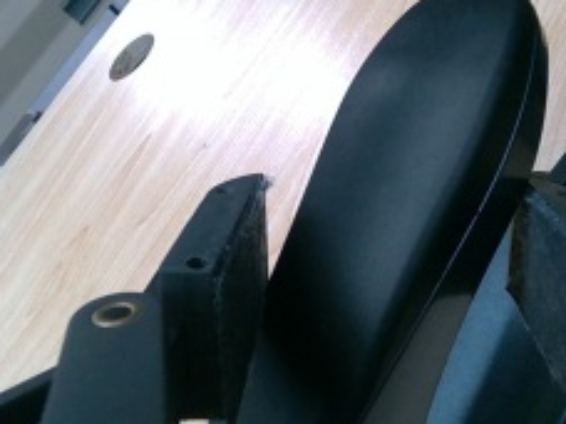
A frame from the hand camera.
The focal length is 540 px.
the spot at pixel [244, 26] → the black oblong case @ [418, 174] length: 12.3 in
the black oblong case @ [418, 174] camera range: 3.3 in
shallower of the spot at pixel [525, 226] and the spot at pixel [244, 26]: the spot at pixel [525, 226]
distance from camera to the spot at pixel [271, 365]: 3.6 in
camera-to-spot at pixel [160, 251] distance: 11.6 in
